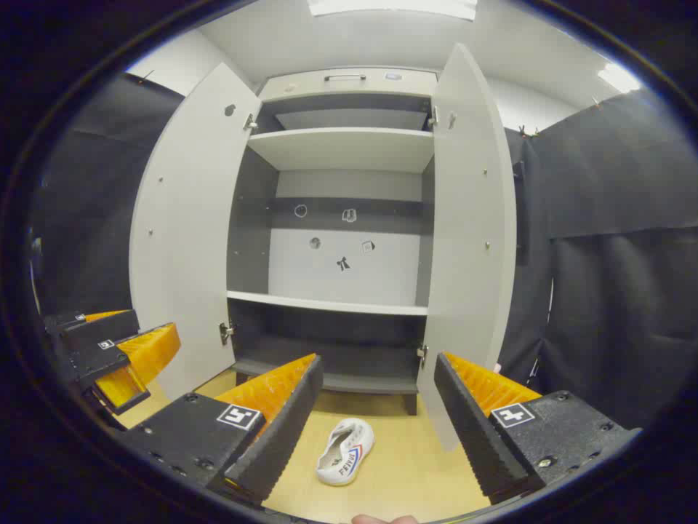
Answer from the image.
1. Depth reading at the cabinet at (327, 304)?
about 44.7 cm
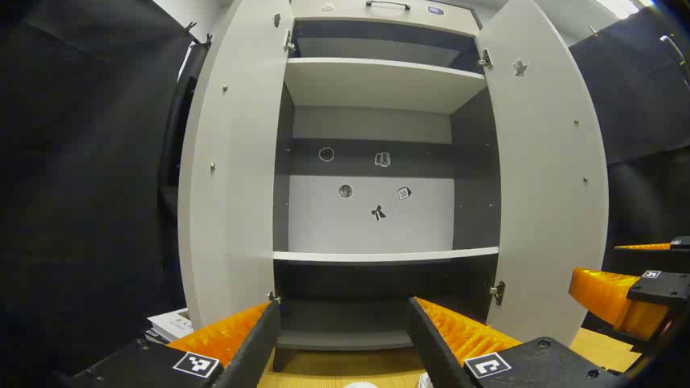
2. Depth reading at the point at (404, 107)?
about 67.4 cm
